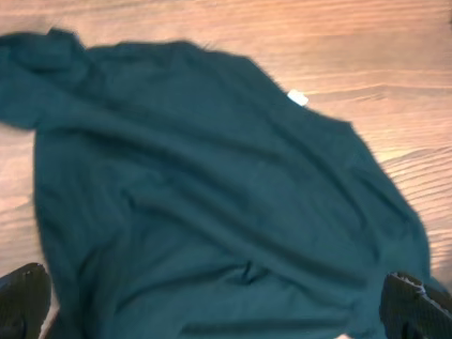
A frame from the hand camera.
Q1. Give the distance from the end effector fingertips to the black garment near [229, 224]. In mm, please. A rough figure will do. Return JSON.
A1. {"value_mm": 337}

